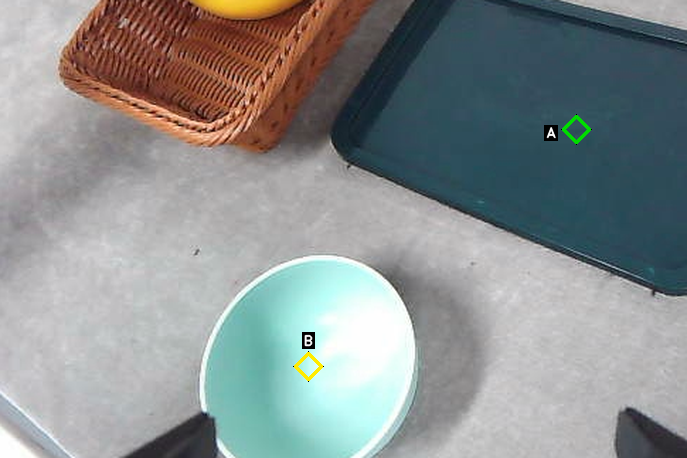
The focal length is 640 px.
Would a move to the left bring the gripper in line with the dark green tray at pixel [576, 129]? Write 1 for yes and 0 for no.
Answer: 0
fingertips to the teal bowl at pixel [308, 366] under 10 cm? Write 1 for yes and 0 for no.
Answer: 0
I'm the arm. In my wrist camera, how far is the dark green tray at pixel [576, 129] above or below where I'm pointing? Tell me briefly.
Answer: Roughly 1.4 cm up.
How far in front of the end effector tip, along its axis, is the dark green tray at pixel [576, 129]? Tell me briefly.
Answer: About 29.9 cm, forward only.
